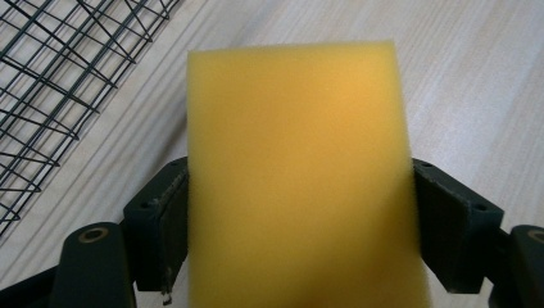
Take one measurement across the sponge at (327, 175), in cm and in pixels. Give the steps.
True span ≈ 6.6 cm
Edge pixels: (190, 179), (411, 174)
Apparent span = √((411 - 190)² + (179 - 174)²) = 221 px
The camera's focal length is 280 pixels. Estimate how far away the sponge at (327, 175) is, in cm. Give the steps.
Distance from the camera = focal length · true span / apparent span = 280 · 6.6 / 221 = 8.4 cm
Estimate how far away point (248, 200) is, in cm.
7.9
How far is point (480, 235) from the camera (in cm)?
6.4
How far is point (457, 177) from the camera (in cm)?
12.2
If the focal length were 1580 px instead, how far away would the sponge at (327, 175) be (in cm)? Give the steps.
Distance from the camera = focal length · true span / apparent span = 1580 · 6.6 / 221 = 47.2 cm
